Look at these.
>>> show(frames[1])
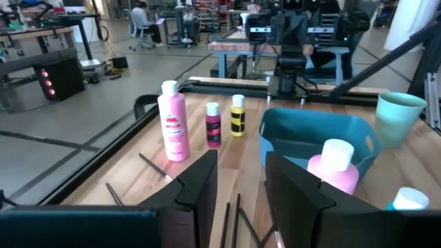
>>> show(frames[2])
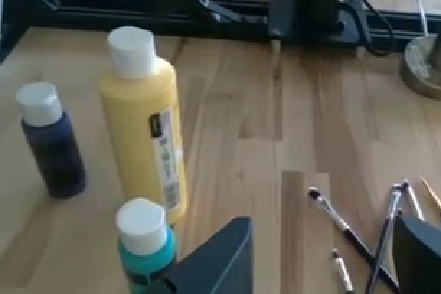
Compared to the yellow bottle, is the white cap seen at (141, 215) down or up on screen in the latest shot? Down.
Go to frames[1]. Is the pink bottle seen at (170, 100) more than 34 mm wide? Yes.
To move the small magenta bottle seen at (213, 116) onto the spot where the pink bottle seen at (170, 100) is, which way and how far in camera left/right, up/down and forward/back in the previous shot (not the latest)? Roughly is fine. 76 mm to the left / 25 mm up / 71 mm back.
